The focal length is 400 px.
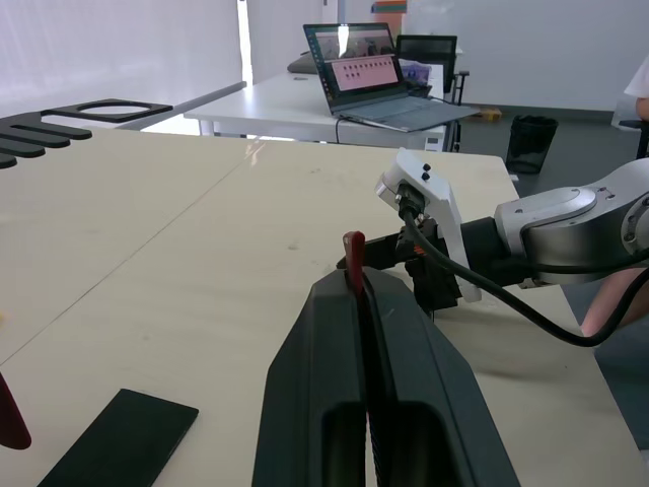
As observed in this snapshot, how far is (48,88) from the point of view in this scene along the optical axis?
2.818 feet

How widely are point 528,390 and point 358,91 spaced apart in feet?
3.316

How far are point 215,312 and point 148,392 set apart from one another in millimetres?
80

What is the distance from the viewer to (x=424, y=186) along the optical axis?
26.1cm

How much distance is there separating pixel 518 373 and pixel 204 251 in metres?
0.292

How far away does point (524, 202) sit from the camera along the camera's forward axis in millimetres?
275

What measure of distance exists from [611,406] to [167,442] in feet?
0.882

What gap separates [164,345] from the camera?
28.5 cm

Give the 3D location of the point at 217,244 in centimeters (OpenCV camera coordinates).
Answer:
(-10.7, -0.1, 40.6)

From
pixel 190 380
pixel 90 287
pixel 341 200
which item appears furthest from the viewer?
pixel 341 200

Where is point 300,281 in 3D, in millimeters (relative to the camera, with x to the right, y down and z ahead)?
(-20, 32, 351)

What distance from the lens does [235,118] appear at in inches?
41.30

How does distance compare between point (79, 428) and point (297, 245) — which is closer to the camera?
point (79, 428)

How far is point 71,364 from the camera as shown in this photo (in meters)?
0.270

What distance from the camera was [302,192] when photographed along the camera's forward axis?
0.522 metres

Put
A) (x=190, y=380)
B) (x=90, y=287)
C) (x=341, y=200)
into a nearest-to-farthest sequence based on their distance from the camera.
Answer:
1. (x=190, y=380)
2. (x=90, y=287)
3. (x=341, y=200)

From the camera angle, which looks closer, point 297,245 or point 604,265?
point 604,265

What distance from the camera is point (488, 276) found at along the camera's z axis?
10.88 inches

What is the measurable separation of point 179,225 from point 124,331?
0.167 meters

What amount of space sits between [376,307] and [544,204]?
23.7cm

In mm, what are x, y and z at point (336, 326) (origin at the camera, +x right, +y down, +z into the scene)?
(2, 14, 71)

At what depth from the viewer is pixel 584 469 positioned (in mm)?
212

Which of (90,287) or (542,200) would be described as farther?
(90,287)
